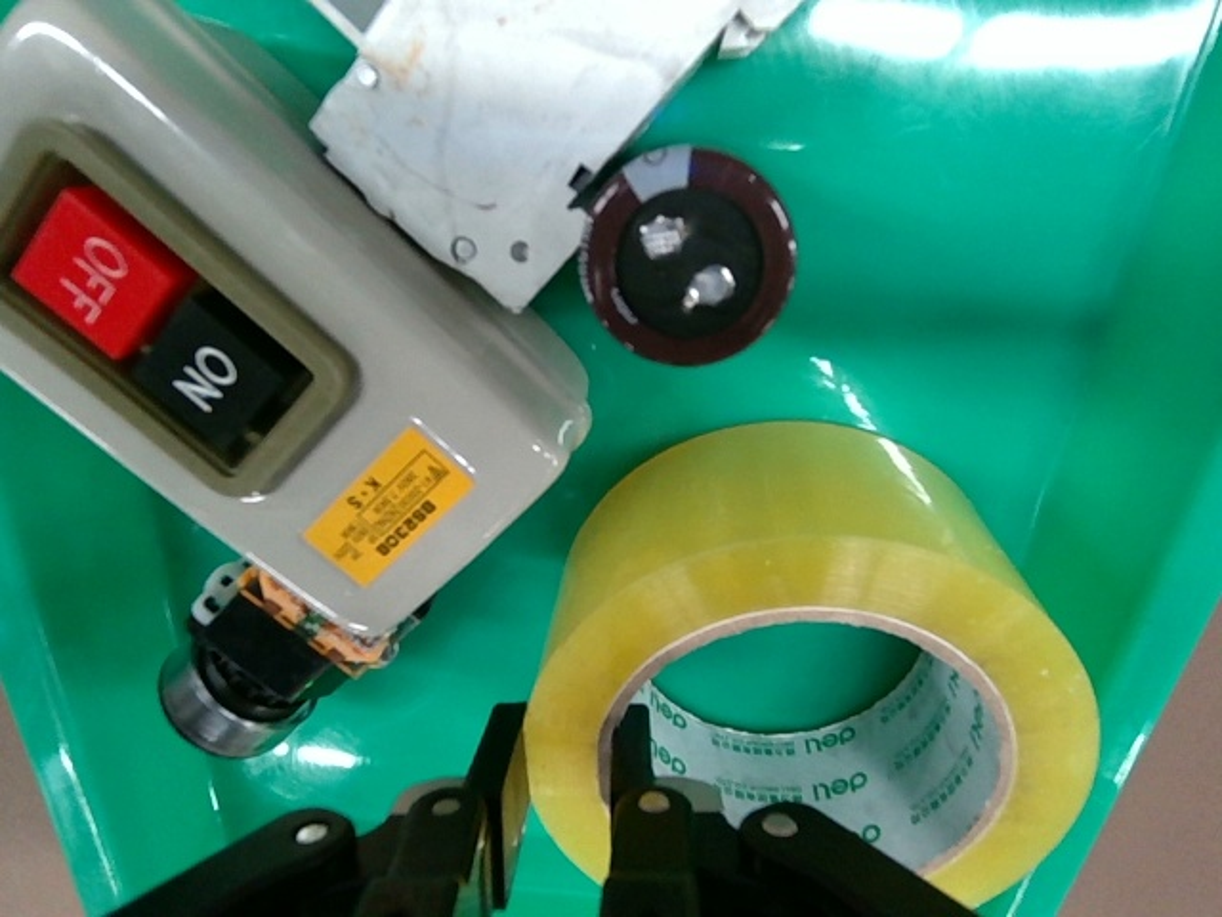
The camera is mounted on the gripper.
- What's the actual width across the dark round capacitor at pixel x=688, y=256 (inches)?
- approximately 1.1 inches
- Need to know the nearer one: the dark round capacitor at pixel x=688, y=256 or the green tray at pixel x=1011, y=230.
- the dark round capacitor
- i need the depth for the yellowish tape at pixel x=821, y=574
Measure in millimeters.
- approximately 120 millimeters
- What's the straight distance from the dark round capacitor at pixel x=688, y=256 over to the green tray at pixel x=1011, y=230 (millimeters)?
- approximately 79 millimeters
